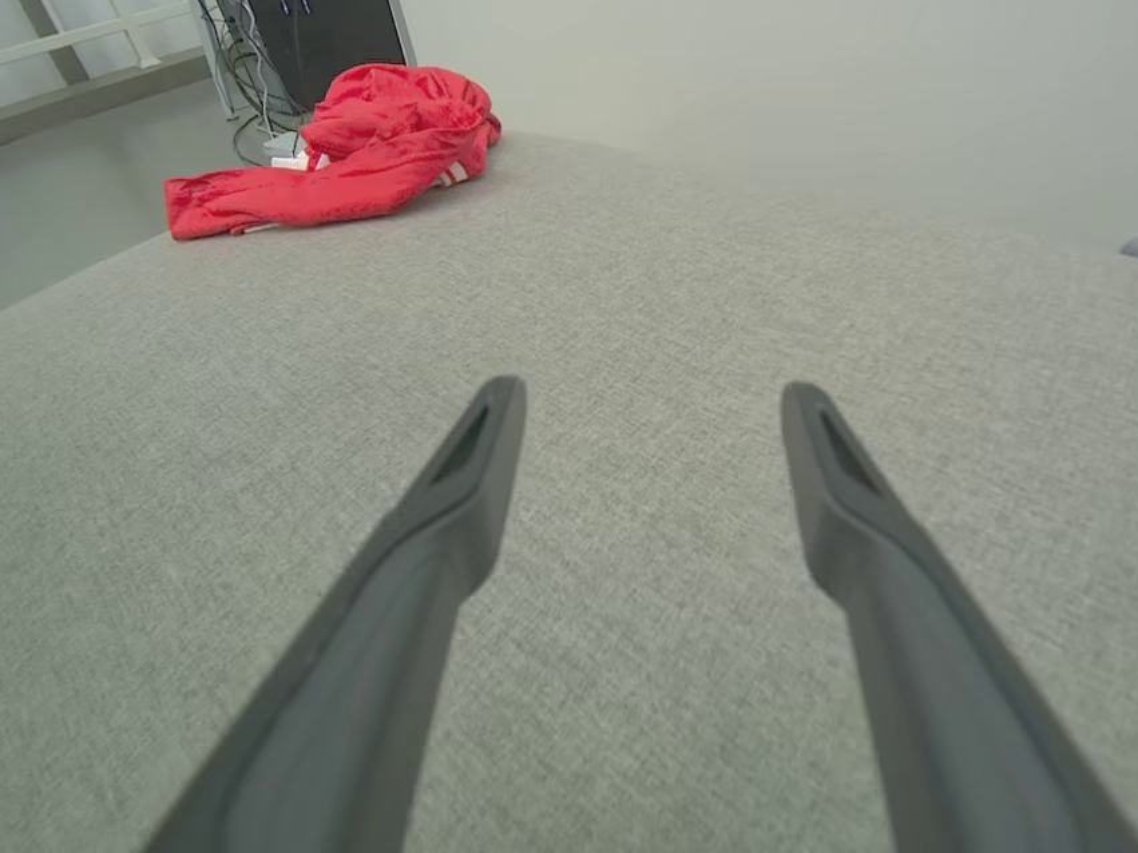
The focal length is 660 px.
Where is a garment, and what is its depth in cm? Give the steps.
Position in the image: (343, 163)
Edges: (168, 226), (486, 92)
Apparent size = sqrt((486 - 168)^2 + (226 - 92)^2) = 345 px
Actual size: about 22.4 cm
Distance from the camera = focal length * actual size / apparent size = 660 * 22.4 / 345 = 42.9 cm
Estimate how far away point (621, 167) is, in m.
0.434
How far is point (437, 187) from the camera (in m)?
0.415
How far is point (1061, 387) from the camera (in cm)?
21.5
